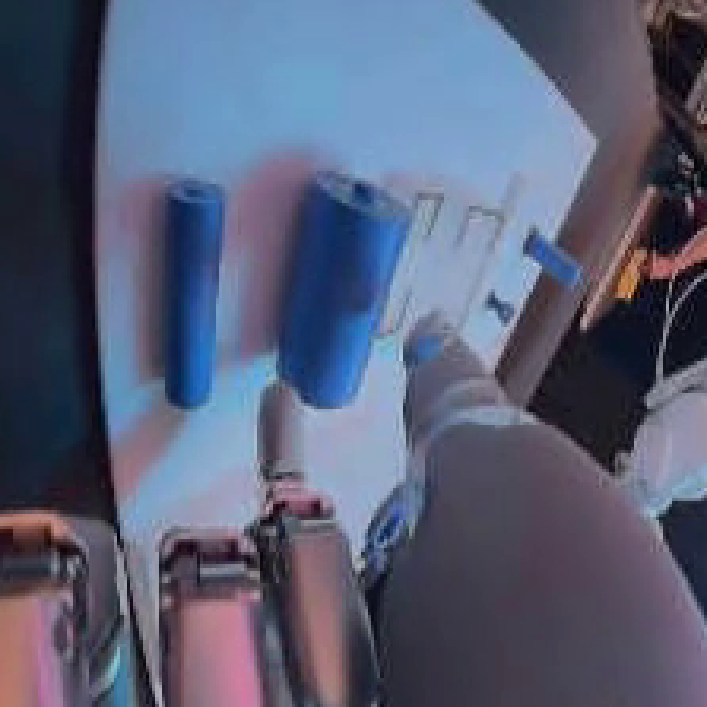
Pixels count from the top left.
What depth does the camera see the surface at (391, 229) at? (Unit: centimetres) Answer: around 12.7 cm
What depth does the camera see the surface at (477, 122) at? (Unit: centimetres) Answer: around 19.5 cm
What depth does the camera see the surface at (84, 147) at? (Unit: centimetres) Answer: around 8.7 cm
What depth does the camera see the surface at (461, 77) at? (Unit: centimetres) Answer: around 17.0 cm
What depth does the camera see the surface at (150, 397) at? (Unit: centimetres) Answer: around 12.7 cm
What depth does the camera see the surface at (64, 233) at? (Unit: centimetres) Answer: around 9.1 cm
